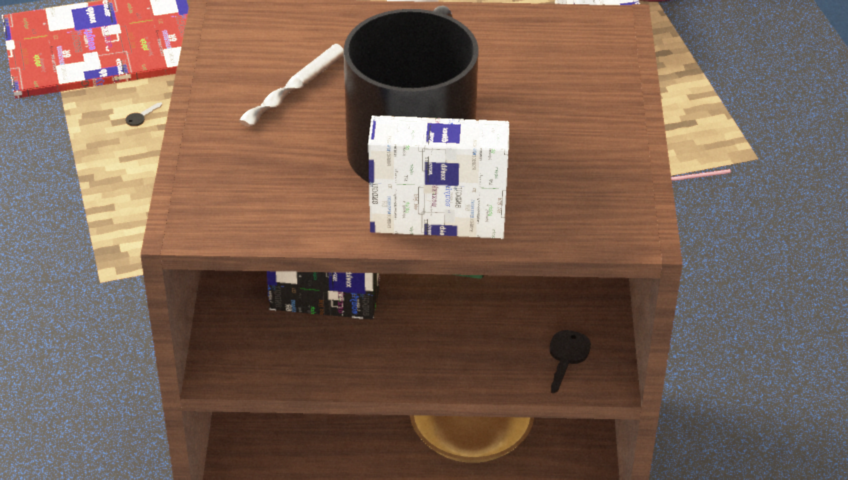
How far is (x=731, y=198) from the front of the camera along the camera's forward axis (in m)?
1.70

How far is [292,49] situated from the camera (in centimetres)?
119.5

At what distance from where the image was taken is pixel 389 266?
3.445ft

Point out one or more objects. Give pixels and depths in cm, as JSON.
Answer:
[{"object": "box", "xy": [438, 176], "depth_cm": 102.6}, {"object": "key", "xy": [139, 117], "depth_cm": 177.5}]

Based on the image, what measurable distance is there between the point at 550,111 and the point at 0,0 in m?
2.37

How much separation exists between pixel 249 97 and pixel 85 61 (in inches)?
28.43

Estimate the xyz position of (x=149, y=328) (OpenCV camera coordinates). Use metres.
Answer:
(-0.249, 0.080, 1.565)

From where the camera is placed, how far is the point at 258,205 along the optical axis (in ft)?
3.54

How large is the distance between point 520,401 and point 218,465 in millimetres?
257

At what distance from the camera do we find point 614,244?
105.6cm

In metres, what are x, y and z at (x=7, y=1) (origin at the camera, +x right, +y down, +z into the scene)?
(-0.800, -0.458, 3.311)

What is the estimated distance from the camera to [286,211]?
1.08 m

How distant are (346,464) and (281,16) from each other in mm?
330

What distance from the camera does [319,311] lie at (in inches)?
46.92

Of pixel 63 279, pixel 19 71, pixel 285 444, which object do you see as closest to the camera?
pixel 285 444

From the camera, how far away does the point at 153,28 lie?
1.87 meters

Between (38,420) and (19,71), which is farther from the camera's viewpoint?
(19,71)

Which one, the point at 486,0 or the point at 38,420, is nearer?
the point at 38,420
